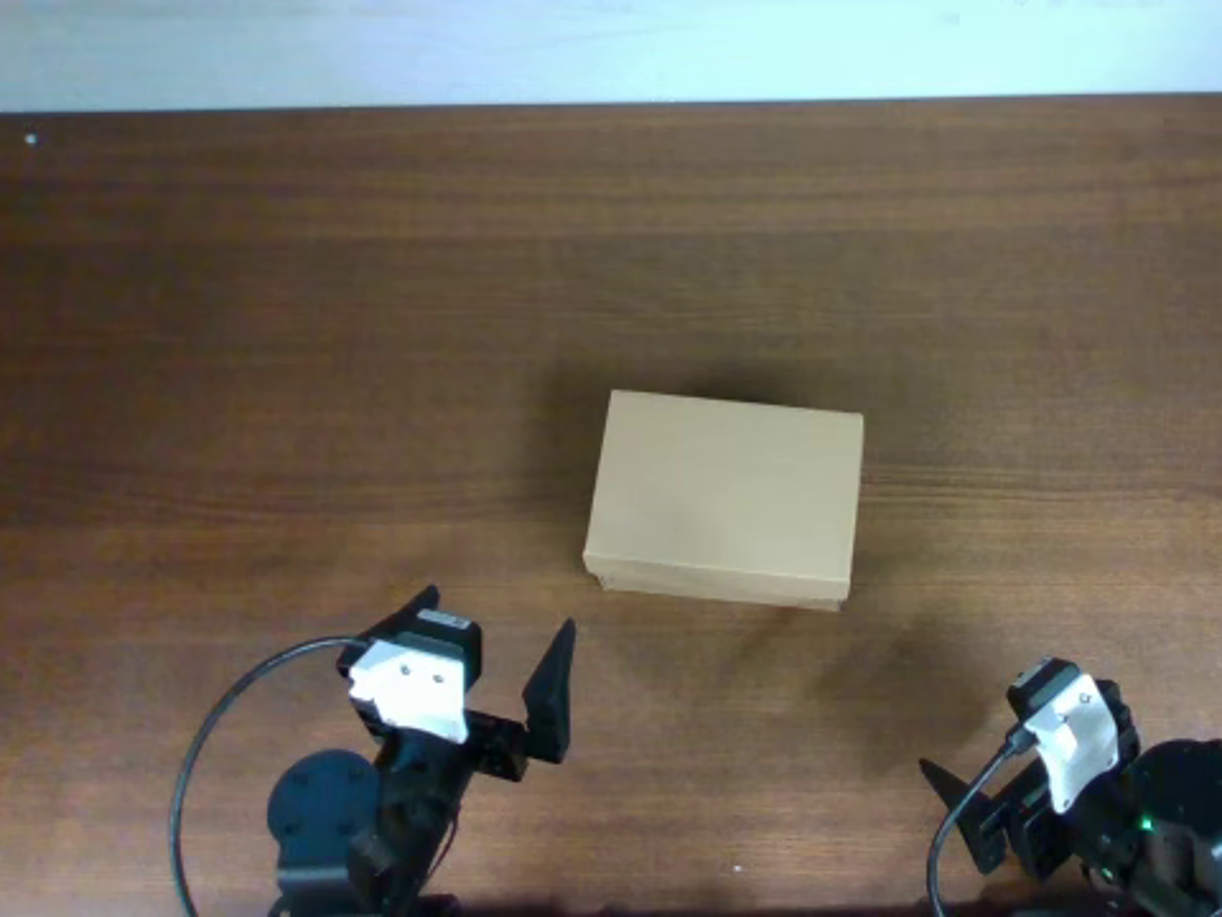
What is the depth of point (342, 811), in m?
0.59
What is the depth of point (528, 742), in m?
0.73
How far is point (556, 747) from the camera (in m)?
0.73
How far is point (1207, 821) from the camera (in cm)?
59.4
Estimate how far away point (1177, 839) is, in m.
0.61
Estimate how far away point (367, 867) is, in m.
0.60
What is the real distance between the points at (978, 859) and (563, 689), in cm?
28.5
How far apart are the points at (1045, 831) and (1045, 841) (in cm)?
0.9
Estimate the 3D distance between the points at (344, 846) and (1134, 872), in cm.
43.5
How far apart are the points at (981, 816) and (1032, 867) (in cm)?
5.0
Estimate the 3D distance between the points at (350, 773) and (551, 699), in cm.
13.2
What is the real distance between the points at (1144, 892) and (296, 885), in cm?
46.1
